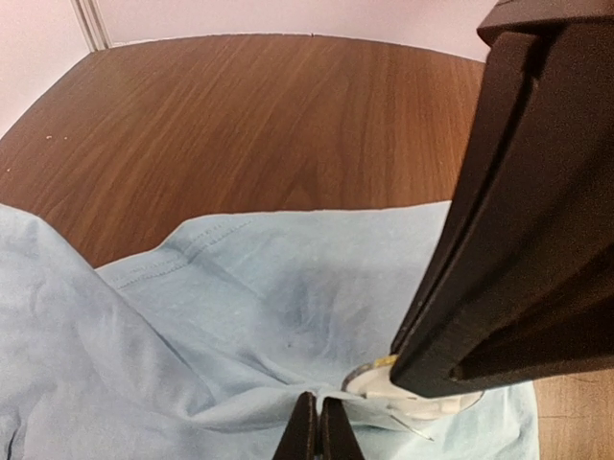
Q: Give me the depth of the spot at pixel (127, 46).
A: Maybe 37.4 cm.
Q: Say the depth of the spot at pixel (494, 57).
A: Its depth is about 4.3 cm.
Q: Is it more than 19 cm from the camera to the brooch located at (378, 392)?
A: no
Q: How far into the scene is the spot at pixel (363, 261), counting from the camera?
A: Somewhere near 16.7 cm.
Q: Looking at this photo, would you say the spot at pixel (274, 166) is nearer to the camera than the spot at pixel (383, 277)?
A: no
